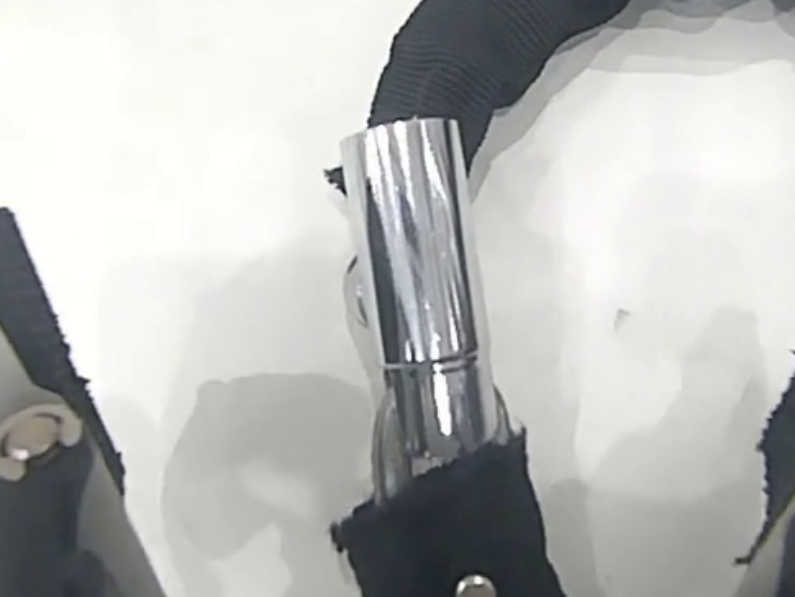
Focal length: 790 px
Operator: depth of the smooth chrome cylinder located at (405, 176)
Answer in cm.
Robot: approximately 11.4 cm
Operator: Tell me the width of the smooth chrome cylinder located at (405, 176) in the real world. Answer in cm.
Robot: approximately 1.8 cm
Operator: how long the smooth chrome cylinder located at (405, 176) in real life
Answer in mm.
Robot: approximately 49 mm
